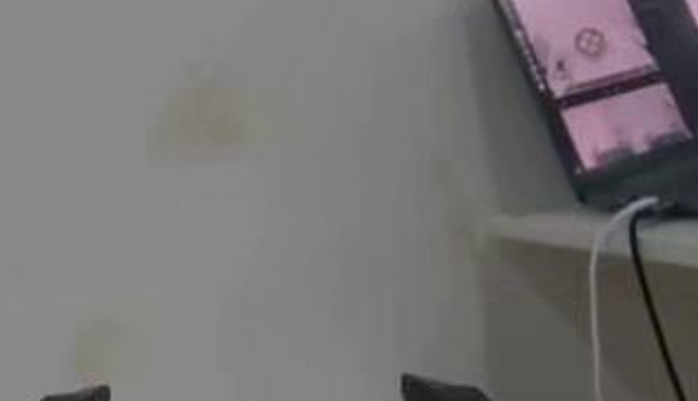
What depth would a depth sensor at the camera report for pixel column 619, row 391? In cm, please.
about 80.3 cm
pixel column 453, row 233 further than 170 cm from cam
no
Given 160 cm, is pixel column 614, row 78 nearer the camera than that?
yes
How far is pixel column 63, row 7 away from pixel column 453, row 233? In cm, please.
about 43.3 cm
